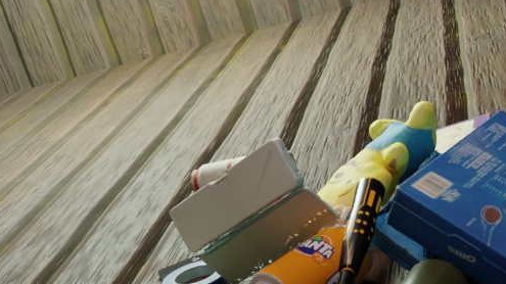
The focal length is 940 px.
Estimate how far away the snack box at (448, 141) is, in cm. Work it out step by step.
Opposite edges: (420, 167), (490, 113)
Physical size: about 13.3 cm
Apparent size = sqrt((490 - 420)^2 + (167 - 113)^2) = 88 px
Depth = focal length * physical size / apparent size = 940 * 13.3 / 88 = 142.1 cm
